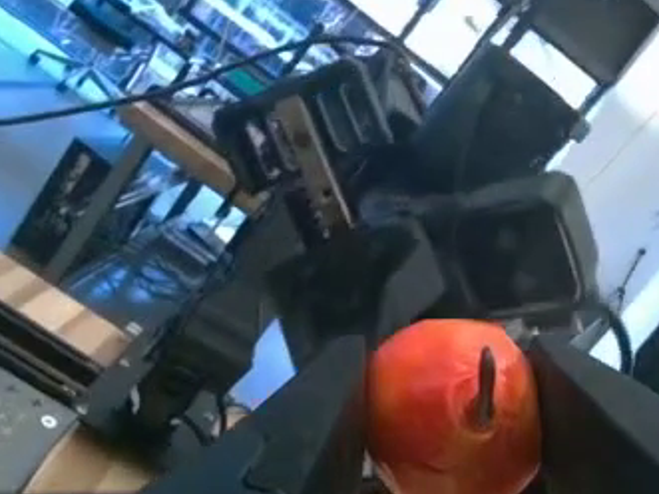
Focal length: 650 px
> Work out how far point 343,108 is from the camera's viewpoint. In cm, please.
I'd say 22.6 cm.
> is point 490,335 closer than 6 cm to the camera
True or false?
false
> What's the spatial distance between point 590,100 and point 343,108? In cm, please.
They're about 452.6 cm apart.
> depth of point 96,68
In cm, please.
Around 391.1 cm.
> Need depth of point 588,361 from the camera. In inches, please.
Maybe 3.6 in.
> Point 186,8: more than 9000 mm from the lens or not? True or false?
false
